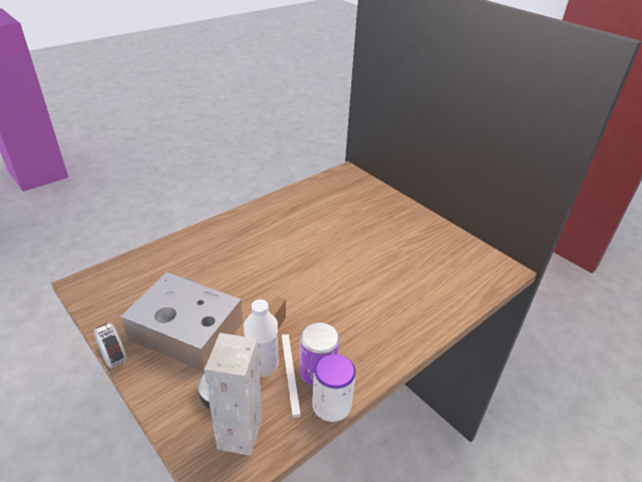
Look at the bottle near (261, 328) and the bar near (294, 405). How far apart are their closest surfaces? 14 mm
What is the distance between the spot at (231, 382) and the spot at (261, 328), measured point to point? 186 mm
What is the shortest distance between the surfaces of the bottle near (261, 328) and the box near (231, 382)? 90 mm
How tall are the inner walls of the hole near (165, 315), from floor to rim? 28 mm
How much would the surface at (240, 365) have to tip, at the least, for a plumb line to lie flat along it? 90 deg
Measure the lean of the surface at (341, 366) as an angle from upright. 90 deg
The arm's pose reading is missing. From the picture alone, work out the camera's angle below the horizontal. 39 deg
